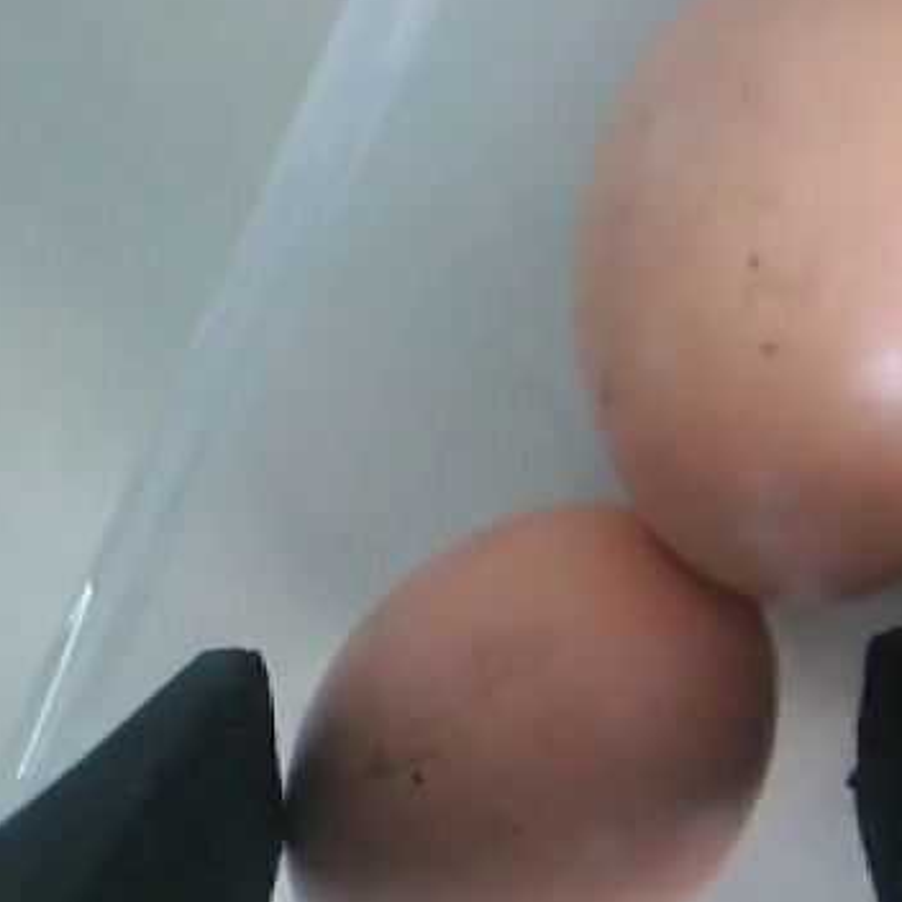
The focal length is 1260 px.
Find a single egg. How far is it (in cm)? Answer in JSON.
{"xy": [526, 764], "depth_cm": 10.1}
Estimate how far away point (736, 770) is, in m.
0.108
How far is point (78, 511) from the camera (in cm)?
20.4
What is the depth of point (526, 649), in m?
0.105
